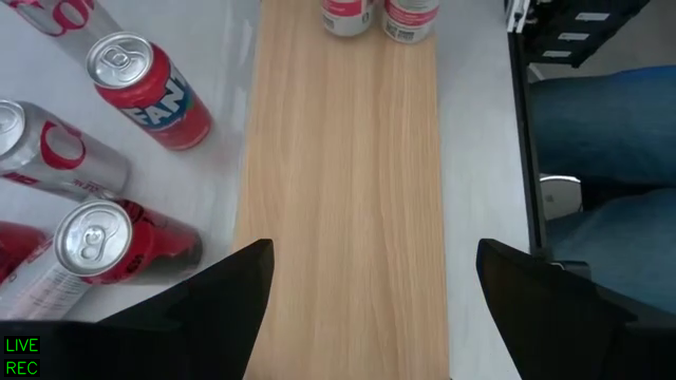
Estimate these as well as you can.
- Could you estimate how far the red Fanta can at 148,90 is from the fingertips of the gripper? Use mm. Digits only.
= 263
